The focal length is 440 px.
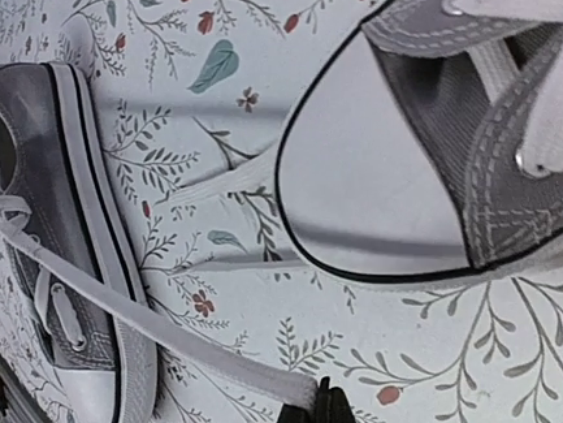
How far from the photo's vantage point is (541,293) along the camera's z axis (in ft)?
0.402

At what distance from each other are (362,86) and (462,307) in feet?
0.271

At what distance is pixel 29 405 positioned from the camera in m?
0.466

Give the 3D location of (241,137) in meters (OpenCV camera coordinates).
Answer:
(-0.018, -0.032, 0.191)

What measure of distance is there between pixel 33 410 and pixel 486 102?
0.581 meters

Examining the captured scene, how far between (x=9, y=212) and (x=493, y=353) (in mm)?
249

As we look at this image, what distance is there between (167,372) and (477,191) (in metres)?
0.217

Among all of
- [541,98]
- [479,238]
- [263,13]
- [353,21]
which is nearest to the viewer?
[541,98]

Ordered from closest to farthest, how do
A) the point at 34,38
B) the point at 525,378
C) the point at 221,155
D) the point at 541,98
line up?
the point at 541,98, the point at 525,378, the point at 221,155, the point at 34,38

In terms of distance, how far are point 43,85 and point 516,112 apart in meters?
0.259

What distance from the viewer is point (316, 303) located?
176mm

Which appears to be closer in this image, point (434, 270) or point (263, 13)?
point (434, 270)

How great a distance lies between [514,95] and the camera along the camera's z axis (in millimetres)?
81

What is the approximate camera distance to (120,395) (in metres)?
0.223

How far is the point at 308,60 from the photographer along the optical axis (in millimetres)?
166

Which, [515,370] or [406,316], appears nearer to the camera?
[515,370]

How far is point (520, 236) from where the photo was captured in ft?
0.298

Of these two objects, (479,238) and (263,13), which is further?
(263,13)

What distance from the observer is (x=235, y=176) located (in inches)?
7.67

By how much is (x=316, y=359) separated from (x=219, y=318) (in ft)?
0.185

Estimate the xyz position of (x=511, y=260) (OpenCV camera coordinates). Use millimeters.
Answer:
(58, 13, 101)

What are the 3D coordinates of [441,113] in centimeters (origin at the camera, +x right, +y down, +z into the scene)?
(3.6, -2.2, 9.5)

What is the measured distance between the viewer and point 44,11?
1.044 feet
